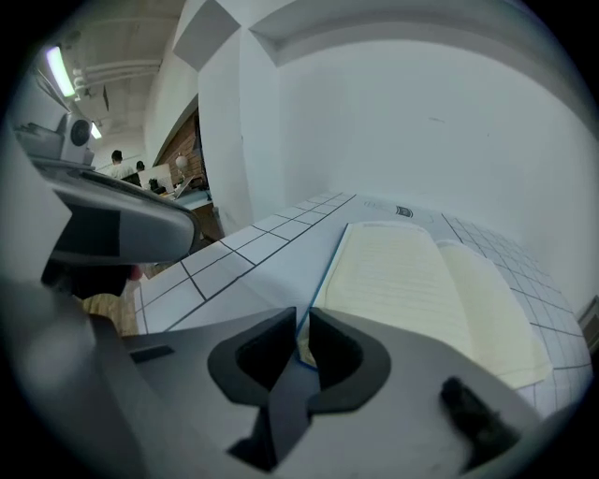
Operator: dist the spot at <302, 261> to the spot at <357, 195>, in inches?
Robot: 15.3 inches.
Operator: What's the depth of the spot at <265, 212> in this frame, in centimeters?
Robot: 61.7 centimeters.
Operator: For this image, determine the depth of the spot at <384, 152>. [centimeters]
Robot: 37.4 centimeters.
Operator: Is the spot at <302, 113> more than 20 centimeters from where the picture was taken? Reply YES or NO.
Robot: YES.
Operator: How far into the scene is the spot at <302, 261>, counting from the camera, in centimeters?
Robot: 17.6 centimeters.
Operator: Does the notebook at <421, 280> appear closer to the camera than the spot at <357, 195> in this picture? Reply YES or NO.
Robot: YES.
